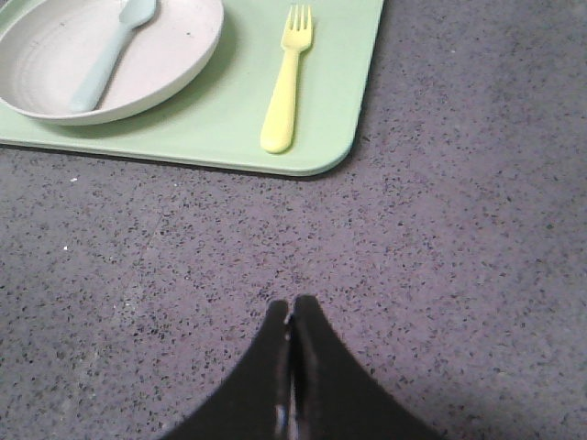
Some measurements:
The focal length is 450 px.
Query: distance from camera to the light-green tray seen at [219, 128] in centimetres? (Use "skip" if it's out of view.)
Result: About 33.6 centimeters.
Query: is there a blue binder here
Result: No.
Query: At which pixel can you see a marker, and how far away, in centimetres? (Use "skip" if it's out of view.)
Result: skip
Query: Do you see a yellow fork anywhere?
Result: Yes.
Query: Tell me if the pale pink-cream plate seen at [173, 56] is nearer to the camera than 70 centimeters. (Use "skip" if it's out of view.)
Result: Yes.
